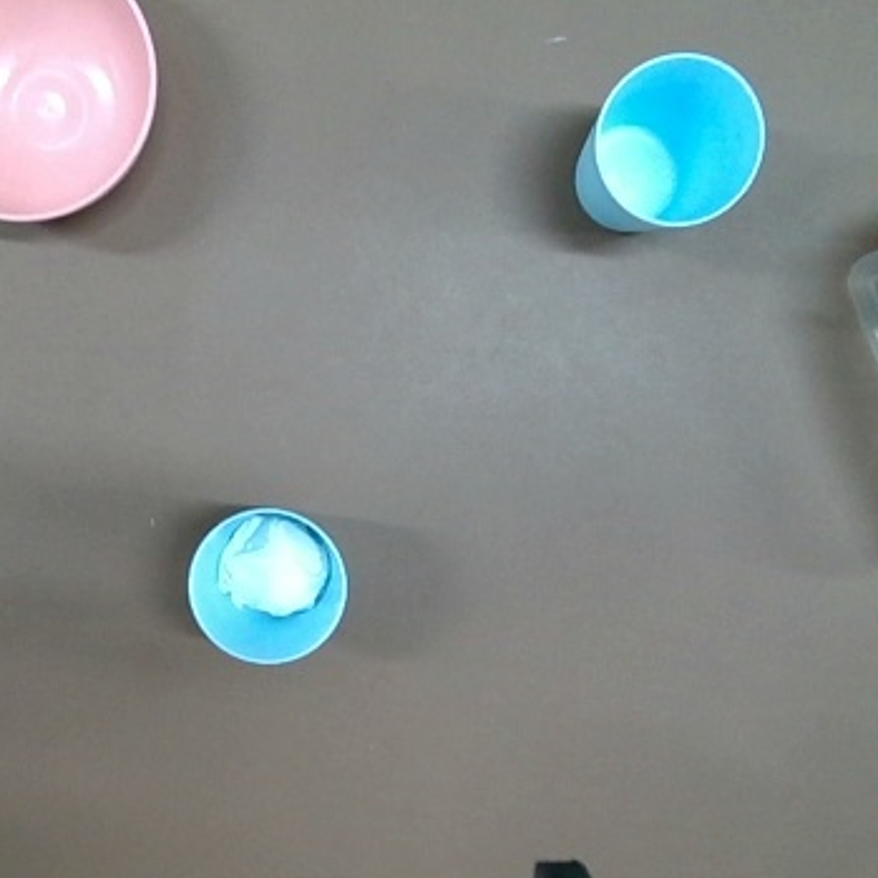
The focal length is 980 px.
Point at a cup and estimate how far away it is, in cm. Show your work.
Pixel: (675, 142)
Opposite edges: (669, 56), (669, 227)
Size in pixels = 227 - 56 = 171 px
Physical size ≈ 8.2 cm
Depth = focal length * physical size / size in pixels = 980 * 8.2 / 171 = 47.0 cm
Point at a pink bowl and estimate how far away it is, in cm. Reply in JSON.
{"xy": [16, 64], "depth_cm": 49.3}
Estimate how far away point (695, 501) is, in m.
0.536
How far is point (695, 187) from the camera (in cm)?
48.6
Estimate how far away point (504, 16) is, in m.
0.503
